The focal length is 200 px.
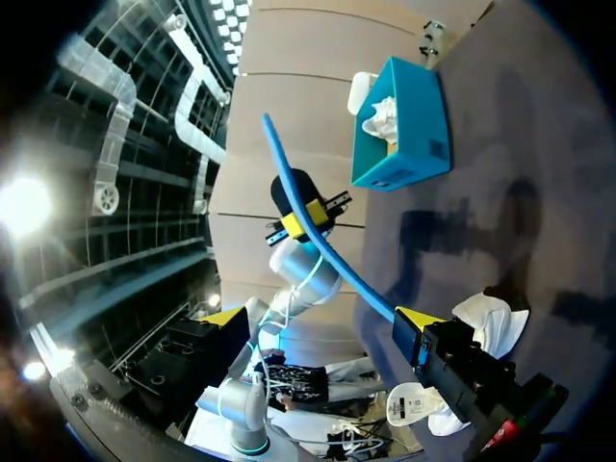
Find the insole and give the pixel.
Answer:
(408, 404)

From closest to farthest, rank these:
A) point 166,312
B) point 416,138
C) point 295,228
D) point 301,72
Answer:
point 295,228 → point 416,138 → point 301,72 → point 166,312

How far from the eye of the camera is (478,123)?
25.7 cm

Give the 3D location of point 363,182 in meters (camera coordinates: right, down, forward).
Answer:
(0.133, -0.174, 0.624)

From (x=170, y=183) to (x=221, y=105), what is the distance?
297.5cm

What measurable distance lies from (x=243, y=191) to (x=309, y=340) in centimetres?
161.4

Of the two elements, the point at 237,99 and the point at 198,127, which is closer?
the point at 237,99

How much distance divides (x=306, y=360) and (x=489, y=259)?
2.149 m

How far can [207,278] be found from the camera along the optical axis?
20.236 feet

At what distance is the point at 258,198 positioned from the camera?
1.640 metres

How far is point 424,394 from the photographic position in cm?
20.5

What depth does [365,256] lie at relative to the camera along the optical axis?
2.990 ft

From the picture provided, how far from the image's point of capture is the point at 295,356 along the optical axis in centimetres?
188.9

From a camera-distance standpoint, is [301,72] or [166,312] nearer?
[301,72]

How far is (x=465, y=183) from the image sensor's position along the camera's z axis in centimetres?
32.1

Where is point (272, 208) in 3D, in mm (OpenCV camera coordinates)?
(-407, -237, 1648)

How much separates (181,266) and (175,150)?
3272mm

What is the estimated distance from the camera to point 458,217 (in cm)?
34.2
